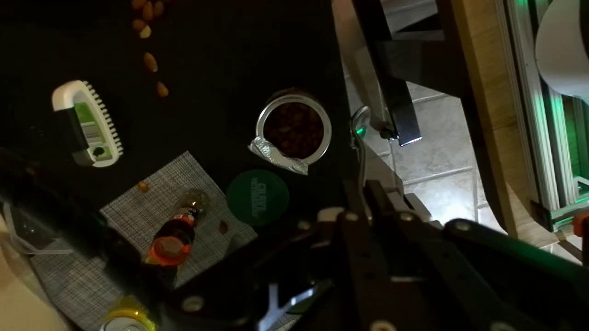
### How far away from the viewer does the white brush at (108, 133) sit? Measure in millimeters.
417 mm.

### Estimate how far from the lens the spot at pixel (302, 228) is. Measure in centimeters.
12 cm.

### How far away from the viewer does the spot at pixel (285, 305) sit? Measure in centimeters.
12 cm.

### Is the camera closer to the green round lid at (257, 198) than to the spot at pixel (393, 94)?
Yes.

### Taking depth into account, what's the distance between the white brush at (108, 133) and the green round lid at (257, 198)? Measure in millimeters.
205 mm.

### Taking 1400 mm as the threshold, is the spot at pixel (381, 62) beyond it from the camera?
No.

